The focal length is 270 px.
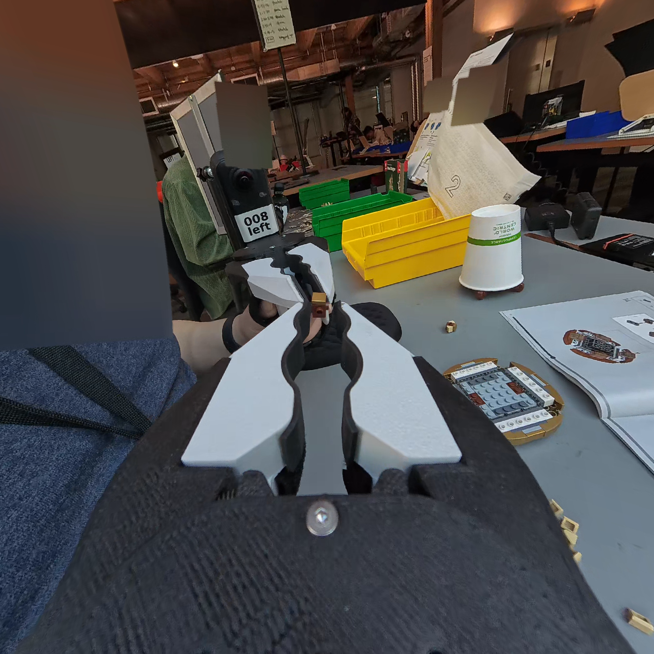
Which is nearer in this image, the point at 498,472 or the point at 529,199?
the point at 498,472

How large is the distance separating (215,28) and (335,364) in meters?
5.48

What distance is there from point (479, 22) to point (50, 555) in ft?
25.39

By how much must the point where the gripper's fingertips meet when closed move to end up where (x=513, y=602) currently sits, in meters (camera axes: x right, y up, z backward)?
(0.029, -0.054, 0.113)

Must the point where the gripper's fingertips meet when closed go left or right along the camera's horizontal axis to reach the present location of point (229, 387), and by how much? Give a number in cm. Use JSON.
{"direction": "left", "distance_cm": 2.8}

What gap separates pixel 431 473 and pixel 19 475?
0.19 metres

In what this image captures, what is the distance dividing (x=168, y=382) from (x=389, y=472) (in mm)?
236

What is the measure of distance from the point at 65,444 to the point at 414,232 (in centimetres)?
51.6

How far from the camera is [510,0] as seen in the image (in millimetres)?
4585

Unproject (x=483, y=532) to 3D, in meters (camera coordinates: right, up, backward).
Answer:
(0.028, -0.036, -0.048)

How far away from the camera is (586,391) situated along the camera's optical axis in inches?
10.17

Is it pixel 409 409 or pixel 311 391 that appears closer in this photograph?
pixel 409 409

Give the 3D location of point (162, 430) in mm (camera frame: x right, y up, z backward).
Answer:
(-42, -27, -71)

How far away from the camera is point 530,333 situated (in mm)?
355

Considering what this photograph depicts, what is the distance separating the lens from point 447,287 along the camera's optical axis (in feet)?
1.64

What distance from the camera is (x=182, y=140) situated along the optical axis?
71.3cm

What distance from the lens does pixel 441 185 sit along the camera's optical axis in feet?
1.99

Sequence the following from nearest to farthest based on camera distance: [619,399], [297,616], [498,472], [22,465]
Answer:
[297,616]
[498,472]
[22,465]
[619,399]

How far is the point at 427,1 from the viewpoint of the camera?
3878 millimetres

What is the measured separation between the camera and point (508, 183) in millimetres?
470

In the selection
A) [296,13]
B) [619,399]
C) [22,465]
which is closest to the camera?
[22,465]

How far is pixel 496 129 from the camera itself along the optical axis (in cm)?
213.8

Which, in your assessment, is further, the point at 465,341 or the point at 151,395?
the point at 465,341

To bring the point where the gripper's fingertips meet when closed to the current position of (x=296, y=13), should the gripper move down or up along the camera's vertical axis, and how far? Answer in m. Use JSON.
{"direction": "up", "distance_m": 4.190}

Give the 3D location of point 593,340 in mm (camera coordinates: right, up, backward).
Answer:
(313, -15, -323)

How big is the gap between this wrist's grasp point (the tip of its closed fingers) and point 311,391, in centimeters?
22.6

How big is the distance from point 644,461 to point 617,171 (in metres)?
3.17
